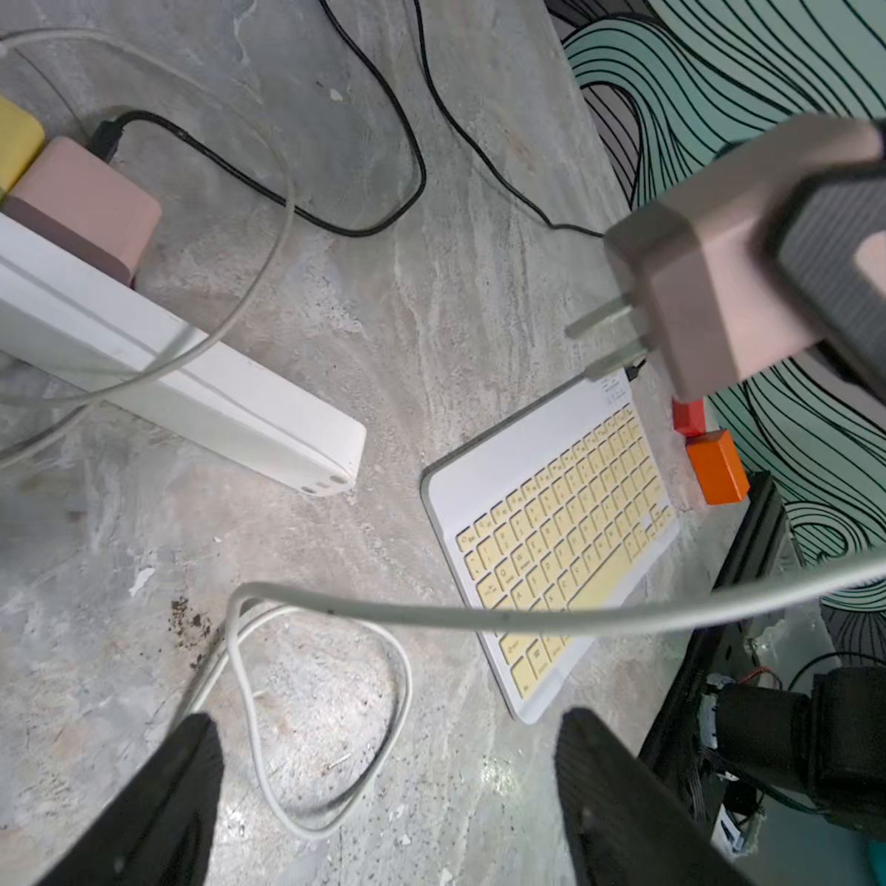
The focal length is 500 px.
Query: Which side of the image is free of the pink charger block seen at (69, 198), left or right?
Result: right
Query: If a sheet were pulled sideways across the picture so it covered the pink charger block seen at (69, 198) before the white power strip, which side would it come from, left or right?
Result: left
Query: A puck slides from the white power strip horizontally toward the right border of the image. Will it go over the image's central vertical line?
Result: yes
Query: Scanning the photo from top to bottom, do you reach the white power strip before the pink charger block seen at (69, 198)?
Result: no
